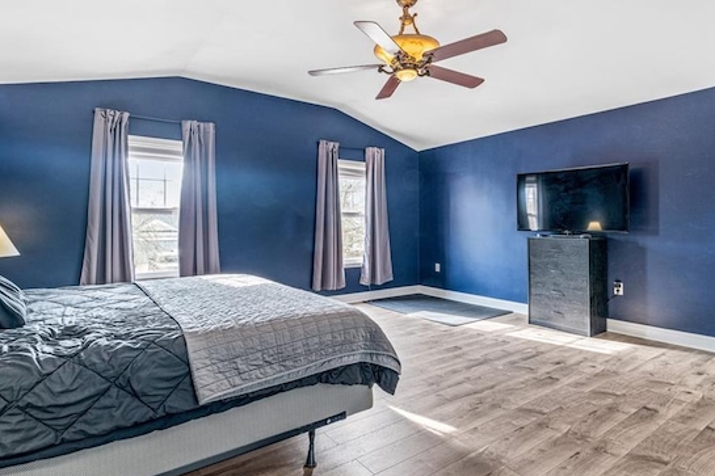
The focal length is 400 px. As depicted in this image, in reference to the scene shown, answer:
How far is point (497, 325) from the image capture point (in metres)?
4.45

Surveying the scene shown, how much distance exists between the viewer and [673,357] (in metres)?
3.40

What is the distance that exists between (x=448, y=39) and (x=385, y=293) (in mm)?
3710

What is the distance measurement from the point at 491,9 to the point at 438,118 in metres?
2.31

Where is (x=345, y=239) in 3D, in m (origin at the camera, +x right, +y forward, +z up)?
(-0.17, 5.79, -0.01)

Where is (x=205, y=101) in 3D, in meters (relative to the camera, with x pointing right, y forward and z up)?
(-1.72, 4.53, 1.55)

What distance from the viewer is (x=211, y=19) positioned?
9.69ft

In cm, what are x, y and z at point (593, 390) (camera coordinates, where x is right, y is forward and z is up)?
(161, 276, -103)

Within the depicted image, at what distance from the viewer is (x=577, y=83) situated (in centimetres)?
375

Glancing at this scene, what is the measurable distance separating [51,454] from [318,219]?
4.00 meters

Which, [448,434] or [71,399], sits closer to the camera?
[71,399]

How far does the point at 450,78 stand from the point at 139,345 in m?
2.49

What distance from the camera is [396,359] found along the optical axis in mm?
2120

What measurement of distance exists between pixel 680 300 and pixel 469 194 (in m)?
2.66

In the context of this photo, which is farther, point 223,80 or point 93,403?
point 223,80

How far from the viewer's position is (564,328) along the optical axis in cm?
418

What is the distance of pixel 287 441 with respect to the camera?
220 cm

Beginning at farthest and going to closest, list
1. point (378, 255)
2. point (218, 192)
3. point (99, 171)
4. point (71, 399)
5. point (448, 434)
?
point (378, 255)
point (218, 192)
point (99, 171)
point (448, 434)
point (71, 399)

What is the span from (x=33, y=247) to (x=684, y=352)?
19.3ft

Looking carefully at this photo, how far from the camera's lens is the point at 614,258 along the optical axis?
416 centimetres

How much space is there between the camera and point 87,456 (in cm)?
147

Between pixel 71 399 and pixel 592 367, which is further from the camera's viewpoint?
pixel 592 367

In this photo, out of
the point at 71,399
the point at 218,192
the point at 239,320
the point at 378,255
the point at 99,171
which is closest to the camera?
the point at 71,399
